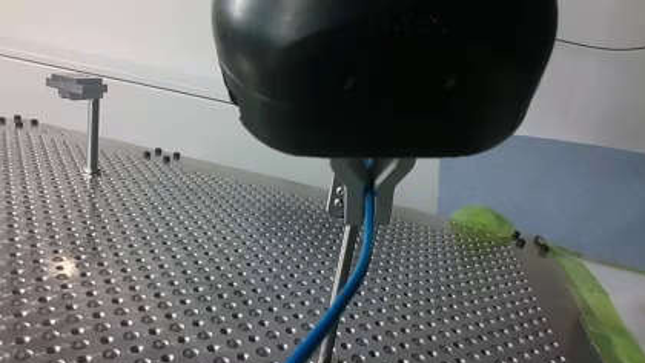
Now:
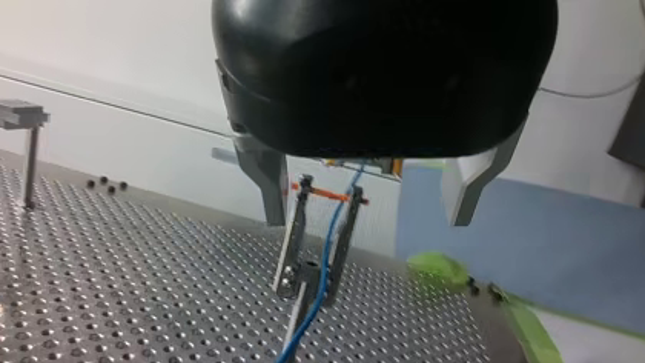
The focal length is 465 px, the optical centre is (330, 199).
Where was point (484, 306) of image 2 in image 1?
[531, 256]
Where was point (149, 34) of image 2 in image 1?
[188, 16]
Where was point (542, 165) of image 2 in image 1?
[588, 125]
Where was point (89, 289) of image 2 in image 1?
[158, 239]
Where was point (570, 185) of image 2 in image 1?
[618, 144]
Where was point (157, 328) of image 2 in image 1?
[221, 270]
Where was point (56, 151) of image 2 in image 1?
[107, 134]
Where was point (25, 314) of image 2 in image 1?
[104, 258]
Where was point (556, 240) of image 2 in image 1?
[604, 196]
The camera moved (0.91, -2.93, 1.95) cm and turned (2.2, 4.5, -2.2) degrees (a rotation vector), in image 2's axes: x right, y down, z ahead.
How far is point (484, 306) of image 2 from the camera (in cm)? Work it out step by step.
Match in image 1: (531, 256)
Lens distortion: small
With the camera's turn undone = (531, 256) rotated by (-2.2, -4.5, 2.2) degrees = (487, 279)
Disparity in y = 279 − 306 = -27 px
Pixels from centre = 279 − 199 = 80 px
Depth = (focal length × move down − pixels from centre × move ahead) / disparity = (465 × (-2.93) − 80 × 1.95) / (-27) = (-1362.45 − 156) / (-27) = -1518.45 / (-27) = 56.2 cm
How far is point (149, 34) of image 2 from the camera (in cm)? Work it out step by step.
Match in image 1: (188, 16)
Lens distortion: small
With the camera's turn undone = (188, 16) rotated by (-2.2, -4.5, 2.2) degrees = (156, 26)
Disparity in y = 26 − 34 = -8 px, too small to triangulate
Depth by eye ≈ 129.1 cm
